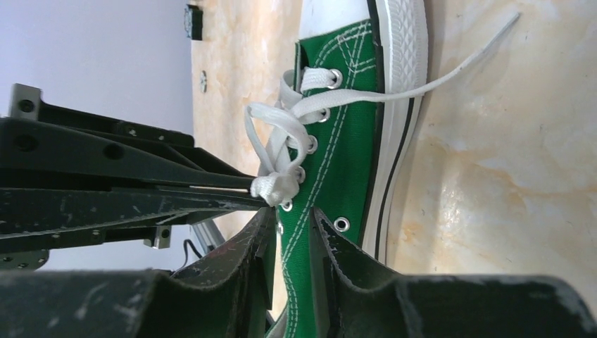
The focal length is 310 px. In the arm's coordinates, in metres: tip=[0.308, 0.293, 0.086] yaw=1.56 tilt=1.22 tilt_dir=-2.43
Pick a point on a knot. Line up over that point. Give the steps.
Knot: at (274, 186)
Going straight down, the gripper lands at: (341, 207)
Error right in the picture ≈ -0.001 m
Error up in the picture ≈ 0.013 m
Picture right, in the arm's axes = (cos(yaw), sin(yaw)) = (cos(1.56), sin(1.56)) = (0.011, 1.000)
Picture up, in the arm's axes = (-sin(yaw), cos(yaw)) = (-1.000, 0.011)
Move = error right · picture right + error up · picture up = -0.001 · (0.011, 1.000) + 0.013 · (-1.000, 0.011) = (-0.013, -0.001) m
Goal = tip + move = (0.308, 0.293) + (-0.013, -0.001) = (0.295, 0.292) m
Distance to move = √((-0.013)² + (-0.001)²) = 0.013 m
Lined up before the move (within 0.02 m)? 0.013 < 0.02, so yes
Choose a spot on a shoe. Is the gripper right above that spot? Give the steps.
Shoe: at (332, 153)
Going straight down, the gripper lands at: (341, 207)
Error right in the picture ≈ 0.007 m (measured in the arm's xy plane; from this camera angle, the point appears left of the landing spot)
Error up in the picture ≈ 0.029 m
Picture right, in the arm's axes = (cos(yaw), sin(yaw)) = (cos(1.56), sin(1.56)) = (0.011, 1.000)
Picture up, in the arm's axes = (-sin(yaw), cos(yaw)) = (-1.000, 0.011)
Move = error right · picture right + error up · picture up = 0.007 · (0.011, 1.000) + 0.029 · (-1.000, 0.011) = (-0.029, 0.007) m
Goal = tip + move = (0.308, 0.293) + (-0.029, 0.007) = (0.279, 0.300) m
Distance to move = √((-0.029)² + 0.007²) = 0.030 m
Lined up (within 0.02 m)? 0.030 ≥ 0.02, so no
